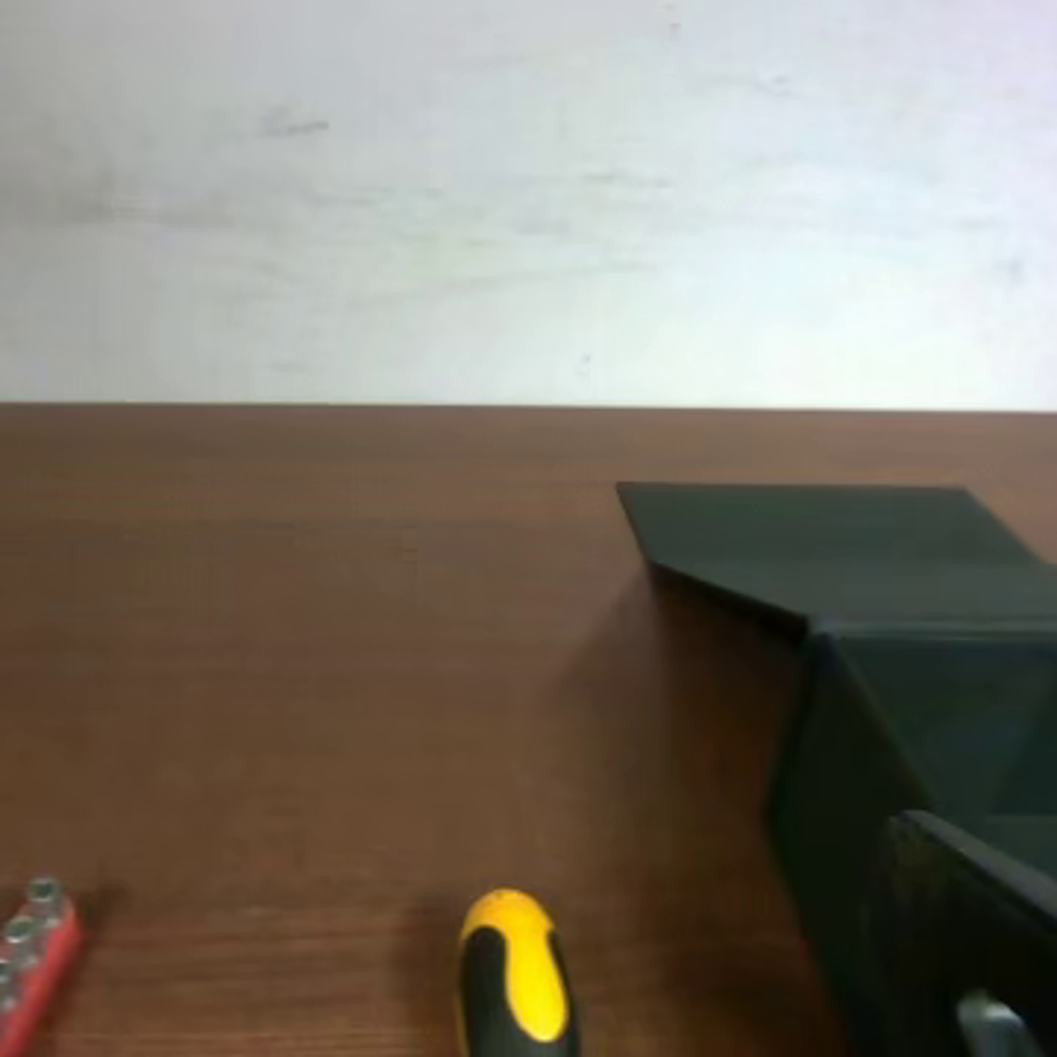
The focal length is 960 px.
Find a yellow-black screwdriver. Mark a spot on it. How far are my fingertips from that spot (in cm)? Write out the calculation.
Where the fingertips would meet: pixel (416, 868), depth ≈ 9.5 cm
Yellow-black screwdriver: pixel (518, 1014), depth ≈ 23.3 cm
Forward = object depth - fingertip depth = 23.3 - 9.5 = 13.8 cm
Right of the fingertips ≈ 2.3 cm
Down from the fingertips ≈ 8.5 cm
Straight-line distance = √(forward² + right² + down²) = √(13.8² + 2.3² + 8.5²) = 16.4 cm
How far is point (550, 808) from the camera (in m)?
0.33
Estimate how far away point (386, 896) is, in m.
0.30
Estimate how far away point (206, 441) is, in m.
0.58
